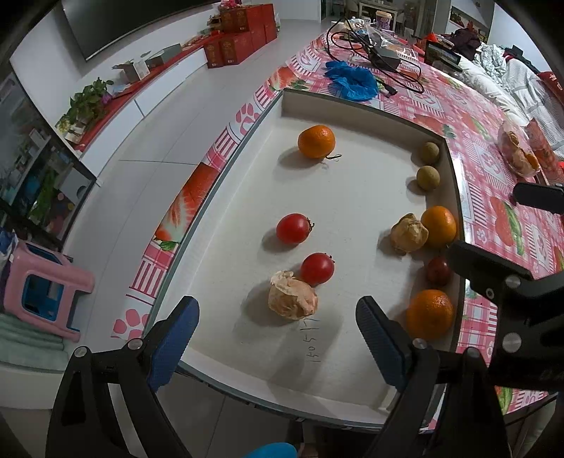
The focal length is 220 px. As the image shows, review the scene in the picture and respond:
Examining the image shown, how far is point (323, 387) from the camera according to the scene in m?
0.125

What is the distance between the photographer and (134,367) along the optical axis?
5.5 centimetres

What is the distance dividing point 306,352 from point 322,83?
0.370 meters

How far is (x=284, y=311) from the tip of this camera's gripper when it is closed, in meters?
0.011

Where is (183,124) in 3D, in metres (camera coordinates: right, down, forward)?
(-0.566, -0.707, 1.086)

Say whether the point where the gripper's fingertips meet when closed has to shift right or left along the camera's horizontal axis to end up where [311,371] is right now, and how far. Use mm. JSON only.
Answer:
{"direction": "right", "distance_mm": 25}

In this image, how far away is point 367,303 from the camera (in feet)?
0.325

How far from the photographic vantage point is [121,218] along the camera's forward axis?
850mm

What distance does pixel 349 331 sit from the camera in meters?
0.140

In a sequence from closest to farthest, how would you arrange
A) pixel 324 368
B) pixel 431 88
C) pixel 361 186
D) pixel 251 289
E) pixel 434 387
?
pixel 434 387
pixel 324 368
pixel 251 289
pixel 361 186
pixel 431 88

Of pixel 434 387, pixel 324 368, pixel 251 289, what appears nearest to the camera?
pixel 434 387

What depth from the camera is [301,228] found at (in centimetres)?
15.6

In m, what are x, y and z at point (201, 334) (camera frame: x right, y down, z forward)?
(-0.057, 0.070, 0.146)

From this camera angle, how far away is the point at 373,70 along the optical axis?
12.38 inches

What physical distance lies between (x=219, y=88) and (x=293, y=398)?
1717 millimetres

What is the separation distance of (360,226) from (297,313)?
92mm

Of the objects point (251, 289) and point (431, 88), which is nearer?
point (251, 289)

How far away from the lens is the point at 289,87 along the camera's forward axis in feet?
0.868

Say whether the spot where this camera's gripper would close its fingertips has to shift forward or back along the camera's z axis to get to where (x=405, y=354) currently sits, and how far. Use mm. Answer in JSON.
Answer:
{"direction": "back", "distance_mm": 68}

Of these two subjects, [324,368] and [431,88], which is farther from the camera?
[431,88]

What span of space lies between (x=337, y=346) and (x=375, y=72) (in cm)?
48.7

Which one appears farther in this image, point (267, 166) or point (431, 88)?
point (431, 88)

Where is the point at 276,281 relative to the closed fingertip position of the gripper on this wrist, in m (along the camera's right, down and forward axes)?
(0.000, -0.009, 0.003)

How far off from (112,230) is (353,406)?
1.116 metres

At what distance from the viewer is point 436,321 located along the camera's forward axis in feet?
0.363

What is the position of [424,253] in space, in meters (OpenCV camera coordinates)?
(0.130, 0.011, 0.158)

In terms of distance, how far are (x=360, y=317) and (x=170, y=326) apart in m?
0.094
